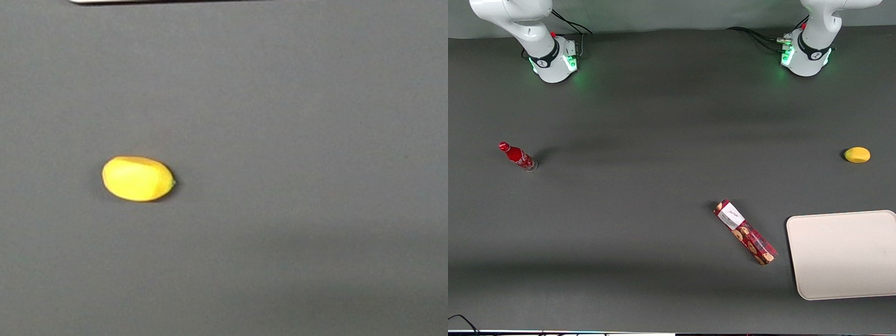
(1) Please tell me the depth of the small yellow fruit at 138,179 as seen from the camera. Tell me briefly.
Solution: Its depth is about 24.0 inches.
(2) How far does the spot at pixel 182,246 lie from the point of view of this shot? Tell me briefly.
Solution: Around 25.8 inches.
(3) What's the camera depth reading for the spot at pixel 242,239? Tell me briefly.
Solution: The depth is 25.5 inches.
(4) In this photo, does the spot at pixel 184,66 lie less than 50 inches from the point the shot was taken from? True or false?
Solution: True.
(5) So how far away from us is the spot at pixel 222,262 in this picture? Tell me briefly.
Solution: Its depth is about 25.9 inches.
